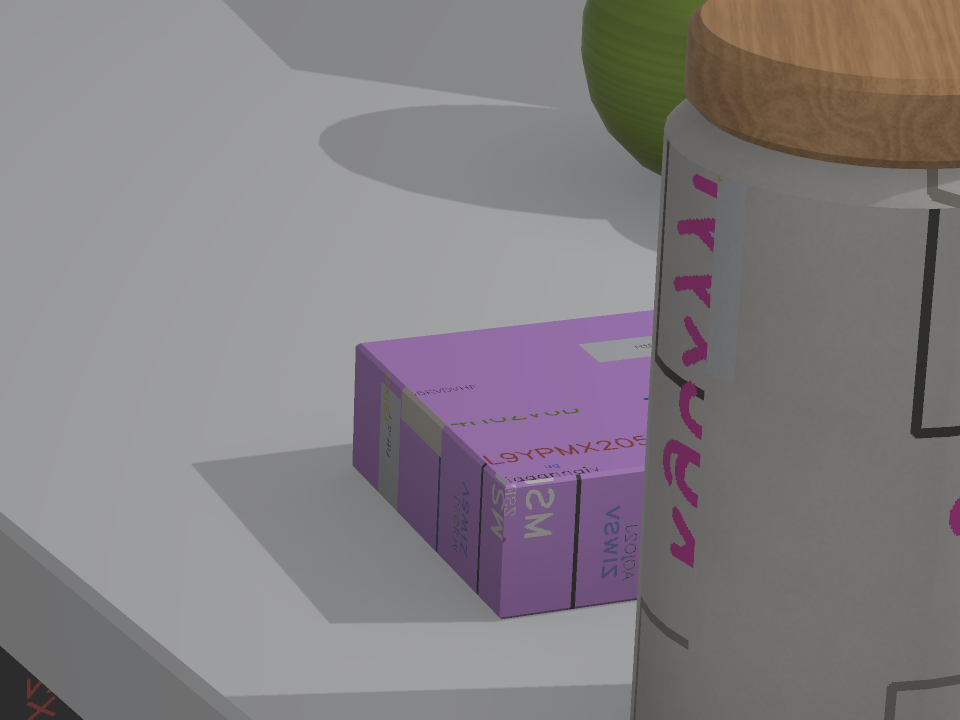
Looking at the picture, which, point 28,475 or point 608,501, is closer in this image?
point 608,501

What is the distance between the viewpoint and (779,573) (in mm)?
647

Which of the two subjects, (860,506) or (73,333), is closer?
(860,506)

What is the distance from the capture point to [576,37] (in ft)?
3.671

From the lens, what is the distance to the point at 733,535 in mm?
649

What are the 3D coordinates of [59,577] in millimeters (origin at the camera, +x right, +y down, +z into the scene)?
(-83, 43, 764)

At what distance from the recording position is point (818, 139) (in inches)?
24.48

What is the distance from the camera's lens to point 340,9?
1.137 meters

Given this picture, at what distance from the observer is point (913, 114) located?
2.025 ft

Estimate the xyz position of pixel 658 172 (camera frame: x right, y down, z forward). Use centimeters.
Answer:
(4.5, -4.7, 98.2)

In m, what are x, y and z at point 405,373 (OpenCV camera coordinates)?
(-0.015, 0.003, 0.790)

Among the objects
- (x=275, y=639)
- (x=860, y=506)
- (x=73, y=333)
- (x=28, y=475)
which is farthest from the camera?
(x=73, y=333)

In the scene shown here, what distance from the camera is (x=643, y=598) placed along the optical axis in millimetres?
677

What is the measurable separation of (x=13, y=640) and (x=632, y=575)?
12.9cm

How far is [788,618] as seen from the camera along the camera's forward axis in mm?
649

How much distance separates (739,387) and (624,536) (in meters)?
0.118

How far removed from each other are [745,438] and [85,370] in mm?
257

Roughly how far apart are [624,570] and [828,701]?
0.109m

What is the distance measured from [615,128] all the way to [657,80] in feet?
0.087

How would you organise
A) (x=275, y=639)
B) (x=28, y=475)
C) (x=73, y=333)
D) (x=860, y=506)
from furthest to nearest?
(x=73, y=333) → (x=28, y=475) → (x=275, y=639) → (x=860, y=506)

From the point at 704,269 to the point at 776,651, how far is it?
6.6cm

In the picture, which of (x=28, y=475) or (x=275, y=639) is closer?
(x=275, y=639)

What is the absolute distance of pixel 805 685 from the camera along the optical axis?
65.2cm
